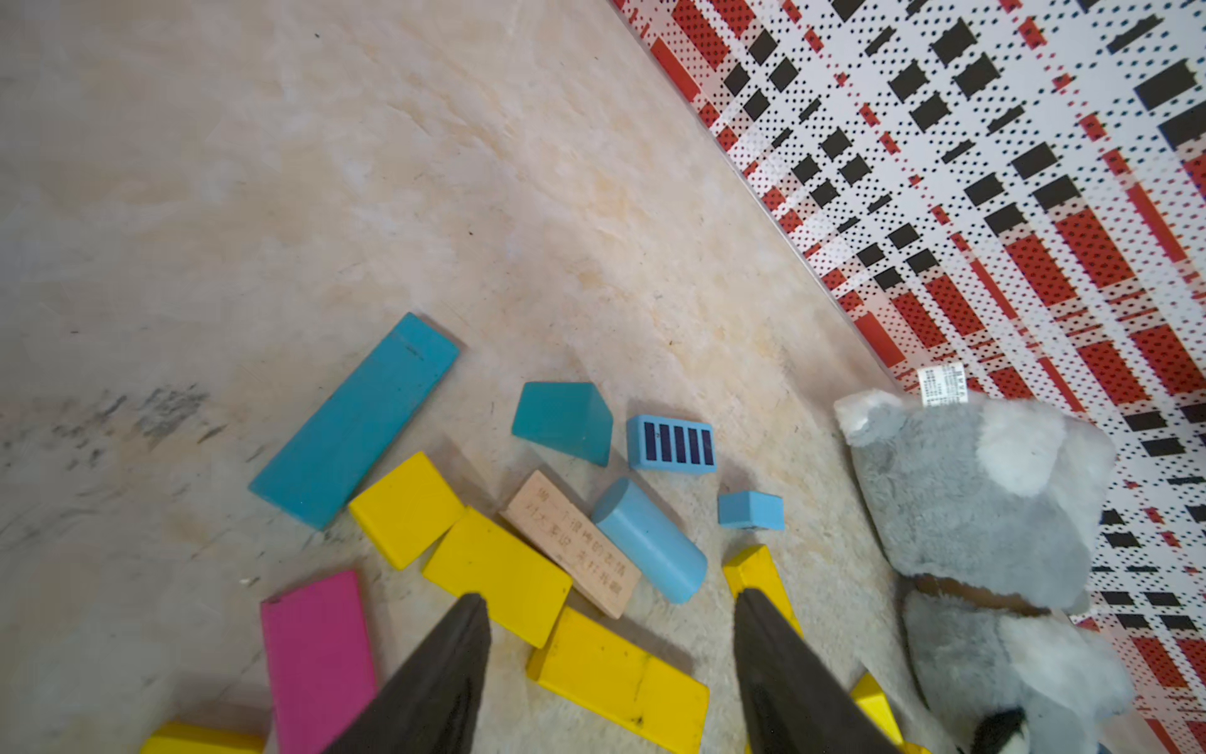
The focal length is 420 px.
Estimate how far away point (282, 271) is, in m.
0.19
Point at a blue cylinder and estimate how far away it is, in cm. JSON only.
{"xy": [648, 538], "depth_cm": 21.0}
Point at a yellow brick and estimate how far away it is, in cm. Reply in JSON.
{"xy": [497, 573], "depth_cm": 18.1}
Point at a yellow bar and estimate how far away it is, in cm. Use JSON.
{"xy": [617, 680], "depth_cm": 19.2}
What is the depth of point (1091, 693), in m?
0.25
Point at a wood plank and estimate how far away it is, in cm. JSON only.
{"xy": [573, 545], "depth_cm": 20.3}
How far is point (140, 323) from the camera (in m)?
0.16
